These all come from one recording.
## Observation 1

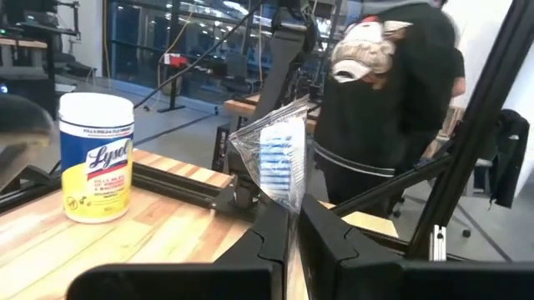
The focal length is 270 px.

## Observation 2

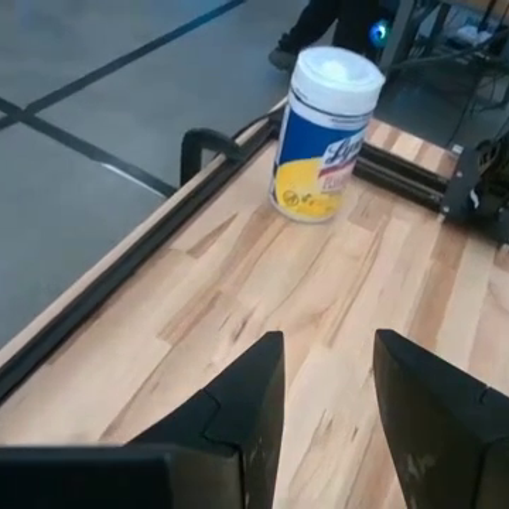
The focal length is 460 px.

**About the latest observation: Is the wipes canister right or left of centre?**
right

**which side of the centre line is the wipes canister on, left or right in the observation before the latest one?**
left

